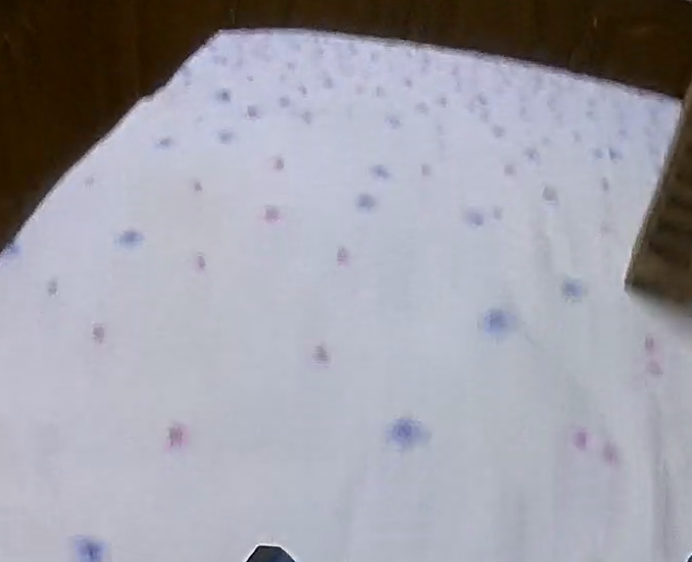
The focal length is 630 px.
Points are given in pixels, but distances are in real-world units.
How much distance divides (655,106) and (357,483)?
52.0 centimetres

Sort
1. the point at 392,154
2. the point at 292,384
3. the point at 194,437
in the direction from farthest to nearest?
1. the point at 392,154
2. the point at 292,384
3. the point at 194,437

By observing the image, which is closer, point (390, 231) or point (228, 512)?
point (228, 512)

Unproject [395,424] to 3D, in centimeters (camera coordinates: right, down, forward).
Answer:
(1.9, 5.6, 24.4)

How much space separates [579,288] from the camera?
0.319m

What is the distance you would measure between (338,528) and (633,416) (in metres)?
0.140

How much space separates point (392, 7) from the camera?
1.238 meters

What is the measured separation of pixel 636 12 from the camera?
112.7 cm

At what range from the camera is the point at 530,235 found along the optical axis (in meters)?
0.355

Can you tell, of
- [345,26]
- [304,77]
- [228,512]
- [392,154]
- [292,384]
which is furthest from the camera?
[345,26]

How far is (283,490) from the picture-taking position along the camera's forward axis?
219 mm

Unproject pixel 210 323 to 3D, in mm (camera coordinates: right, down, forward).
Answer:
(-62, 18, 284)

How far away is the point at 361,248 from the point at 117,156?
0.623 ft

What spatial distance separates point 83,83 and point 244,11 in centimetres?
39.1

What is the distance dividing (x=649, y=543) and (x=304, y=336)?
170 mm

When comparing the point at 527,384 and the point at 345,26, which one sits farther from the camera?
the point at 345,26

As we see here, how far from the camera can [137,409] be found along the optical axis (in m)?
0.245

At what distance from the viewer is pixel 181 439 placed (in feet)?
0.770

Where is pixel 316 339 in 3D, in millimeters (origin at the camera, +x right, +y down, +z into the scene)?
(-13, 25, 279)

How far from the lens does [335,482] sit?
0.222 m

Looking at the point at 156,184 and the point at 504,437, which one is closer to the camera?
the point at 504,437

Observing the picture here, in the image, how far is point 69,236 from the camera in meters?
0.333

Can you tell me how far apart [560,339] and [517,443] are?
7.0 cm
